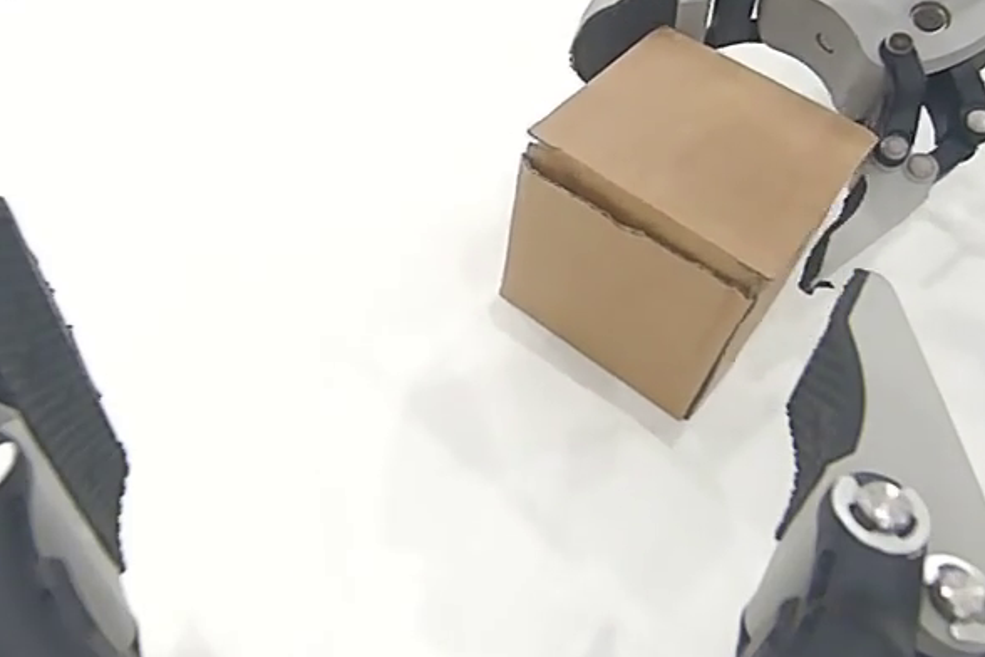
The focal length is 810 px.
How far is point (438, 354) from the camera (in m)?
0.294
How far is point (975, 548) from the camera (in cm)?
7.8
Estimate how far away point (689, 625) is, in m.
0.239
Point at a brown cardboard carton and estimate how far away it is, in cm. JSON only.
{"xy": [674, 193], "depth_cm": 22.8}
